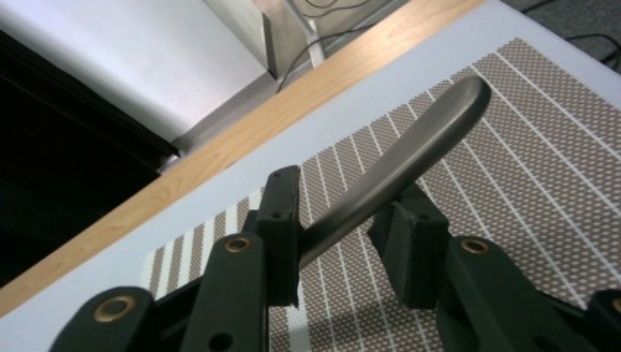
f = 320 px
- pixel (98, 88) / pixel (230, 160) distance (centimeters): 172.1
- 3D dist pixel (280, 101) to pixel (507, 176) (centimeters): 22.7
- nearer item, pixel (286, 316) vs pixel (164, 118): pixel (286, 316)
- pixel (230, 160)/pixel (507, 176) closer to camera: pixel (507, 176)
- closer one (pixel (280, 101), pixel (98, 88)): pixel (280, 101)
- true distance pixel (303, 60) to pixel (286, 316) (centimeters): 163.0
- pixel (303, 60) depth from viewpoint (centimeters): 164.7
